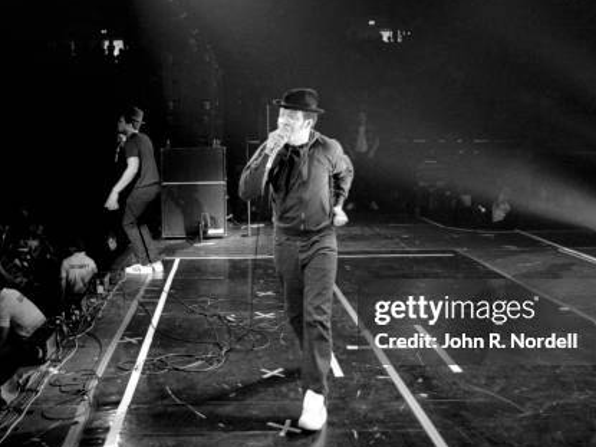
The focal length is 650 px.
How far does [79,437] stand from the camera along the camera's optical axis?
146 inches

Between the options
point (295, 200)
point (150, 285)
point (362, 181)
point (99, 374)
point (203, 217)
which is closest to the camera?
point (295, 200)

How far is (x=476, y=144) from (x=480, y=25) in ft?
13.4

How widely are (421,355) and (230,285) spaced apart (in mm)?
2965

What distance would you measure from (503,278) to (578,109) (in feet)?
39.5

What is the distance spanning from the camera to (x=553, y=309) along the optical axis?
21.1 feet

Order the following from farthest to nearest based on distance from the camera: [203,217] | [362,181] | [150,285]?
[362,181]
[203,217]
[150,285]

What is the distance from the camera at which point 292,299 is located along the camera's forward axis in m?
3.94

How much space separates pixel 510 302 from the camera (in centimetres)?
674

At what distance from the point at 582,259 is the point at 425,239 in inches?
95.2

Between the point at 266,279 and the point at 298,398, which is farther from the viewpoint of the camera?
the point at 266,279

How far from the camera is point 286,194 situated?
3.87m

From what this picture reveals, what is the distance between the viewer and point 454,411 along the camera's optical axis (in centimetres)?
405

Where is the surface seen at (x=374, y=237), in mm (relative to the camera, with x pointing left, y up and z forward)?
(-1247, -235, 10741)

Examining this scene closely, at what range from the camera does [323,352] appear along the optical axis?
3.77 meters

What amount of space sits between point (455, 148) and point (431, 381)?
12.5 m

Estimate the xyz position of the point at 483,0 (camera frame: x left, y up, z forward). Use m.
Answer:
(-4.99, 6.01, 17.66)

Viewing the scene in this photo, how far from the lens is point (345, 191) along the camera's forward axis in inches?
161

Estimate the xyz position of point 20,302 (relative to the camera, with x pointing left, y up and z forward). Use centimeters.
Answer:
(265, -75, 614)

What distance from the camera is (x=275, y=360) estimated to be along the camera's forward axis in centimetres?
503

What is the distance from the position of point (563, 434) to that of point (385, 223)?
8819 millimetres

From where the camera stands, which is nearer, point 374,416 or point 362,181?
point 374,416

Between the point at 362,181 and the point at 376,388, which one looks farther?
the point at 362,181
